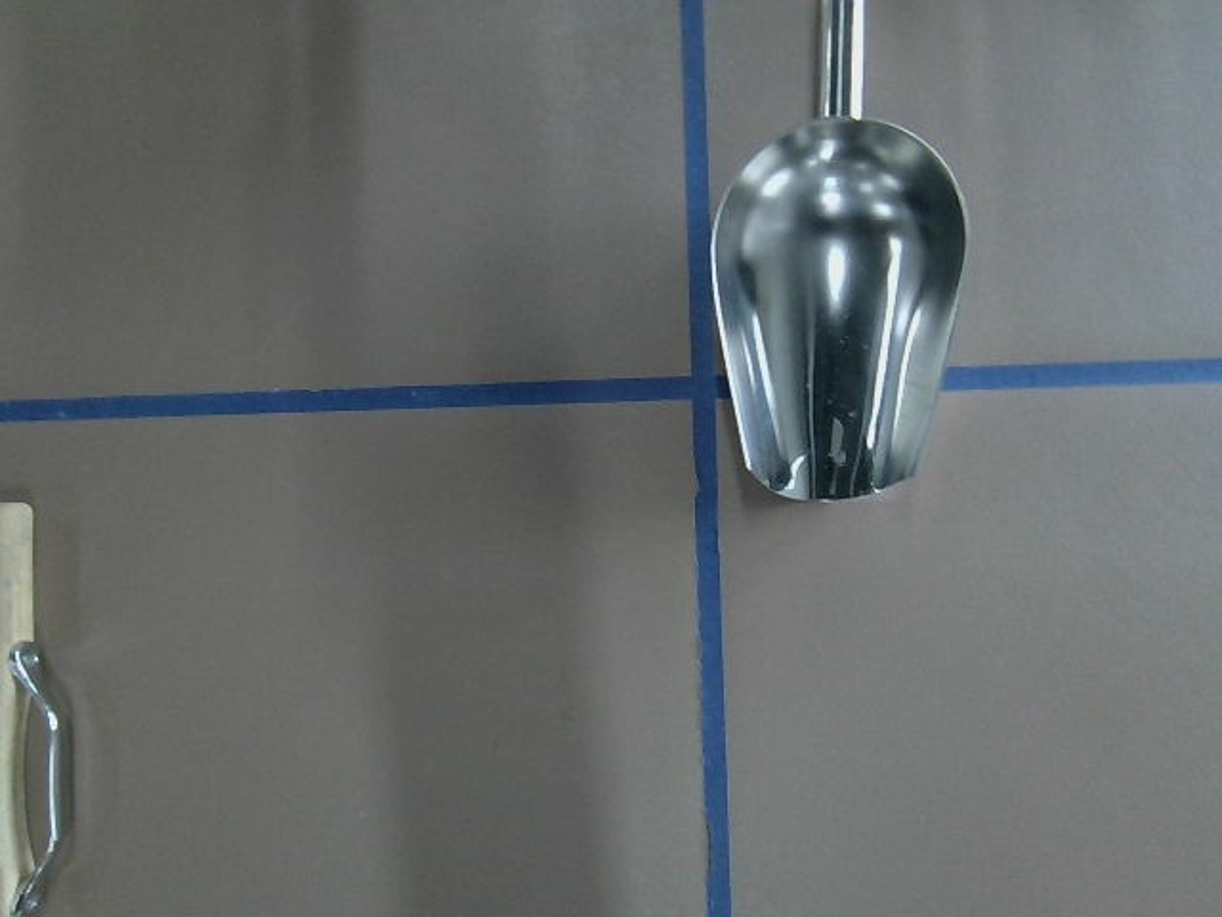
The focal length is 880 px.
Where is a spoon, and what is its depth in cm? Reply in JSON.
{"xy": [842, 224], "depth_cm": 34.0}
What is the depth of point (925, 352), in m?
0.344
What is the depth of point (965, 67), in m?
0.379
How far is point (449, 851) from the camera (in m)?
0.378
